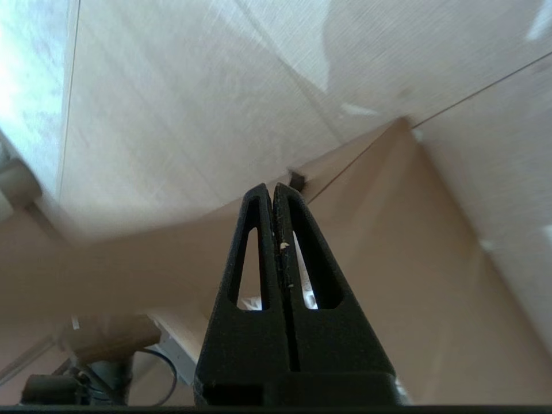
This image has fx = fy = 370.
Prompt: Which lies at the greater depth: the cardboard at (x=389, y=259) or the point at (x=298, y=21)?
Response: the point at (x=298, y=21)

